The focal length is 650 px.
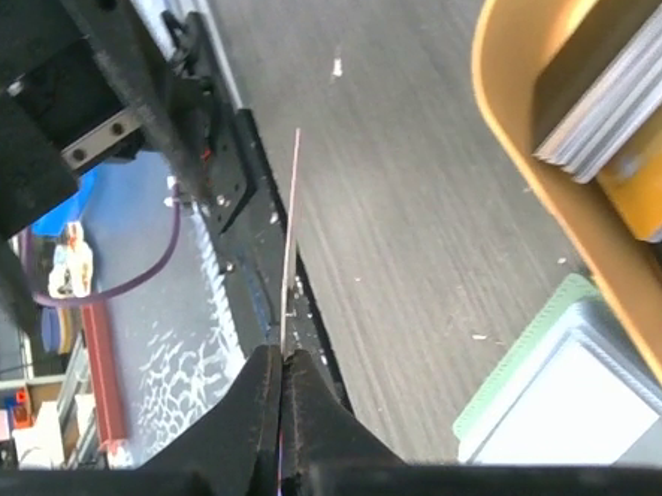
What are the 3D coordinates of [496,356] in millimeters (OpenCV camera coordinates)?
(75, 49, 296)

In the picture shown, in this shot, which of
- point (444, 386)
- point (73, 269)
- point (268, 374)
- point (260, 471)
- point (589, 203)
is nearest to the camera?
point (260, 471)

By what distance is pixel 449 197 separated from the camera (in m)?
0.321

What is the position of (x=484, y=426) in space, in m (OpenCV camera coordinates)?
(0.066, 0.077, 0.277)

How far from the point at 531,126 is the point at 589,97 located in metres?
0.038

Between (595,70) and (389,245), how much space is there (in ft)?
0.555

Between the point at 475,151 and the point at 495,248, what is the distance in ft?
0.152

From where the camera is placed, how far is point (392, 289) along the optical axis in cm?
35.7

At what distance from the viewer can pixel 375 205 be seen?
371mm

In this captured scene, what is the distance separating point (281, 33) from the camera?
45.7 cm

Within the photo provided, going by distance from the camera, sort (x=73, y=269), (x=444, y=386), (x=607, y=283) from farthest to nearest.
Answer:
(x=73, y=269) → (x=444, y=386) → (x=607, y=283)

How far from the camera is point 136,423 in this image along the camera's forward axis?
744 millimetres

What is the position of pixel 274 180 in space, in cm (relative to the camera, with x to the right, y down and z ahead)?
(-4.2, -5.0, 48.0)

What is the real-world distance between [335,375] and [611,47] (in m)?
0.260

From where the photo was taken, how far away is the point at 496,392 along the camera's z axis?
10.84 inches

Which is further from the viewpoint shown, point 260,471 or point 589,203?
point 589,203

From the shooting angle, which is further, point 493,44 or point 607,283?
point 493,44

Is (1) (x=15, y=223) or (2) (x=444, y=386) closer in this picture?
(1) (x=15, y=223)

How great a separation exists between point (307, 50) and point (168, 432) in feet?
1.371

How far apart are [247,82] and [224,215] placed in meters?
0.105

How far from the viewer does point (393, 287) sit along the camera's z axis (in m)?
0.357

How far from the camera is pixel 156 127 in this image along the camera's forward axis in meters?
0.216

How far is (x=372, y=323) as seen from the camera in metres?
0.373
